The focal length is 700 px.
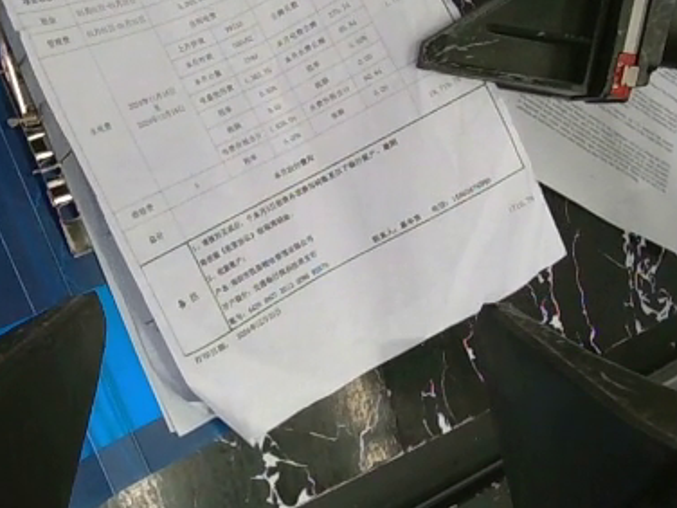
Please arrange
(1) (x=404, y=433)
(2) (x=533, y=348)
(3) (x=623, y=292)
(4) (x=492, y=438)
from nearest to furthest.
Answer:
(2) (x=533, y=348) < (1) (x=404, y=433) < (4) (x=492, y=438) < (3) (x=623, y=292)

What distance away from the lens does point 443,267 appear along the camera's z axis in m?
0.40

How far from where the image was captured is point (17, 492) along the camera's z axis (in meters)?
0.10

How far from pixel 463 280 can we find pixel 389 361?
0.06 meters

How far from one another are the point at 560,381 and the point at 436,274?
0.935 ft

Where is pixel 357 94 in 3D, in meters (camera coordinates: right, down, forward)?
(0.010, -0.087, 0.383)

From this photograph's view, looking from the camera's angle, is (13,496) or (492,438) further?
(492,438)

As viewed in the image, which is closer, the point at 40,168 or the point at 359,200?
the point at 40,168

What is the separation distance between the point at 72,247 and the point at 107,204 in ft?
0.08

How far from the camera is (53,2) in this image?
1.061 feet

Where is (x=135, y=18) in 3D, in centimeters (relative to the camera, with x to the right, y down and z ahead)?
(-10.1, -11.8, 34.2)

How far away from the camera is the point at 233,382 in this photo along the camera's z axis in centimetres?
34.9

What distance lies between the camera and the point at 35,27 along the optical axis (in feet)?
1.04

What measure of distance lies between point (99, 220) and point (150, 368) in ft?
0.25

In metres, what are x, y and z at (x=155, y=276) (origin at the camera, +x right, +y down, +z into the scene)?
(-0.088, 0.011, 0.336)

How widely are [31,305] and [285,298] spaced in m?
0.12

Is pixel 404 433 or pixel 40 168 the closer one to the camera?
pixel 40 168

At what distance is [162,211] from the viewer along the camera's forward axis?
0.34m

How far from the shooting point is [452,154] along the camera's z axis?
1.281 ft

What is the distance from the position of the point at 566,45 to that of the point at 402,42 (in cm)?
9.1

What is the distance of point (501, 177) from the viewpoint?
394 millimetres

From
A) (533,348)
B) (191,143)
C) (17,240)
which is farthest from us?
(191,143)

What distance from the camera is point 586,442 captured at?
0.10 m
